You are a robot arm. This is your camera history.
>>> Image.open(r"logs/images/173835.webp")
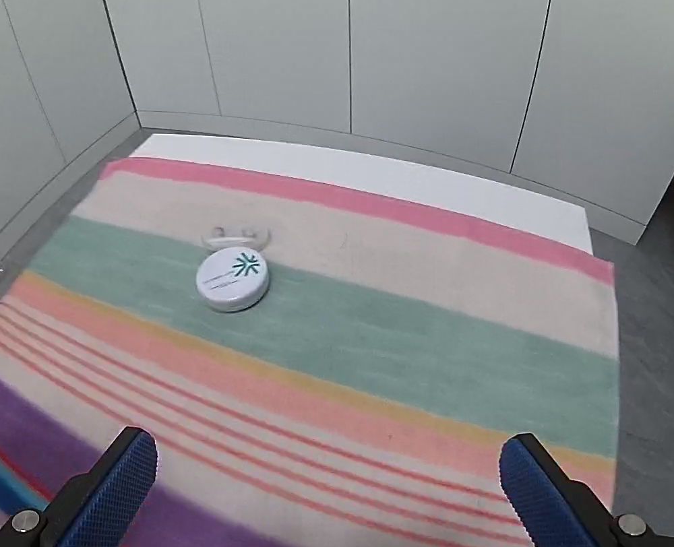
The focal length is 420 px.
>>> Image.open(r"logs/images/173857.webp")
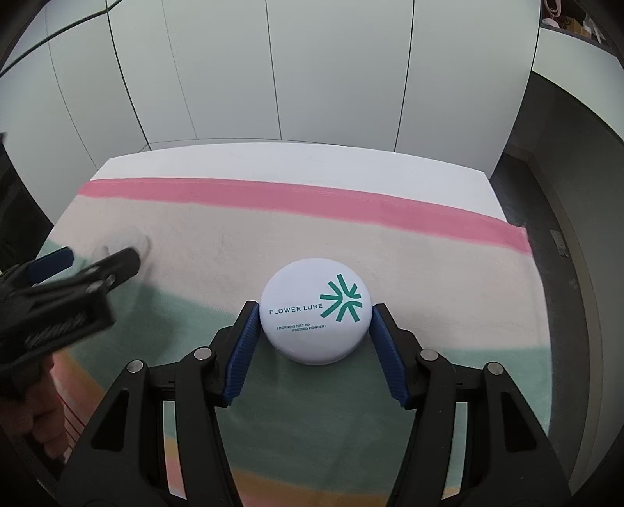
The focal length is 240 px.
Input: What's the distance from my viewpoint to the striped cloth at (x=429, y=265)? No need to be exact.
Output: 12 cm from the camera.
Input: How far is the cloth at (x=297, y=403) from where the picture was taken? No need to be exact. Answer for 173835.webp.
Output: It's 26 cm away.
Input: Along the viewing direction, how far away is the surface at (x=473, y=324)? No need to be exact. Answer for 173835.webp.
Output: The surface at (x=473, y=324) sits about 29 cm away.
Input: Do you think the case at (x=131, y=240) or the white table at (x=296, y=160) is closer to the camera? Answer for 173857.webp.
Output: The case, I think.
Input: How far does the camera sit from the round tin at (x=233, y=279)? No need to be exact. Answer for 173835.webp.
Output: I'd estimate 30 cm.
